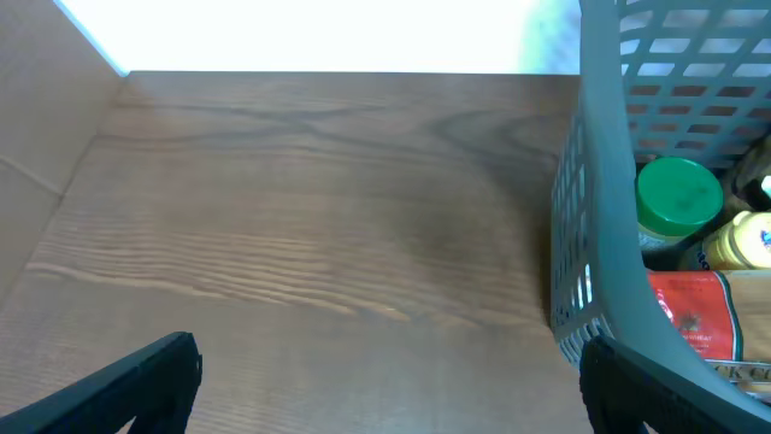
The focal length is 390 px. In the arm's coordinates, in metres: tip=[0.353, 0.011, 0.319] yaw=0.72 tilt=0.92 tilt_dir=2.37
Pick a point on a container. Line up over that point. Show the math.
Container: pixel (657, 107)
Spot straight below the gripper: (422, 396)
Offset right in the image ≈ 0.224 m
Offset up in the image ≈ 0.232 m
Image right, in the arm's axes = (cos(yaw), sin(yaw)) = (cos(0.72), sin(0.72)) = (0.752, 0.659)
Image up, in the arm's axes = (-sin(yaw), cos(yaw)) = (-0.659, 0.752)
Move = offset right × image right + offset up × image up = 0.224 × (0.752, 0.659) + 0.232 × (-0.659, 0.752) = (0.016, 0.322) m
New position = tip + move = (0.353, 0.011) + (0.016, 0.322) = (0.369, 0.333) m
Distance to move = √(0.016² + 0.322²) = 0.322 m
Lined up already (within 0.02 m)? 0.322 ≥ 0.02, so no
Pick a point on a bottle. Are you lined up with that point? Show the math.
Bottle: pixel (678, 192)
Spot straight below the gripper: (422, 396)
Offset right in the image ≈ 0.225 m
Offset up in the image ≈ 0.152 m
Image right, in the arm's axes = (cos(yaw), sin(yaw)) = (cos(0.72), sin(0.72)) = (0.752, 0.659)
Image up, in the arm's axes = (-sin(yaw), cos(yaw)) = (-0.659, 0.752)
Move = offset right × image right + offset up × image up = 0.225 × (0.752, 0.659) + 0.152 × (-0.659, 0.752) = (0.069, 0.263) m
New position = tip + move = (0.353, 0.011) + (0.069, 0.263) = (0.422, 0.274) m
Distance to move = √(0.069² + 0.263²) = 0.272 m
Lined up (within 0.02 m)? 0.272 ≥ 0.02, so no
